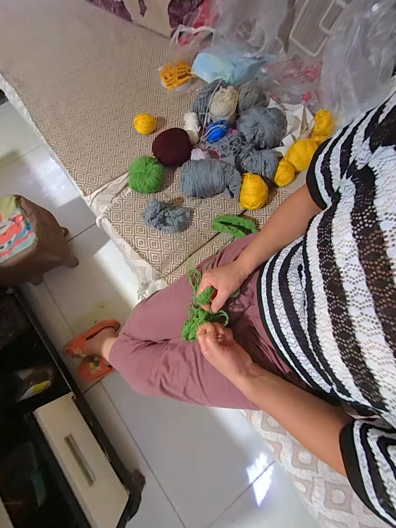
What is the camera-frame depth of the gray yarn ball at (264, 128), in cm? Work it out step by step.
Opposite edges: (236, 128), (287, 128)
Real span across the view ≈ 14.1 cm
Span in the image = 287 − 236 = 51 px
Focal length ≈ 200 px
Distance = focal length × real span / span in the image = 200 × 14.1 / 51 = 55.3 cm
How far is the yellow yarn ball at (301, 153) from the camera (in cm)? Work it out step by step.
Opposite edges: (312, 138), (296, 171)
Real span across the view ≈ 9.9 cm
Span in the image = √((312 − 296)² + (171 − 138)²) = 37 px
Distance = focal length × real span / span in the image = 200 × 9.9 / 37 = 53.5 cm
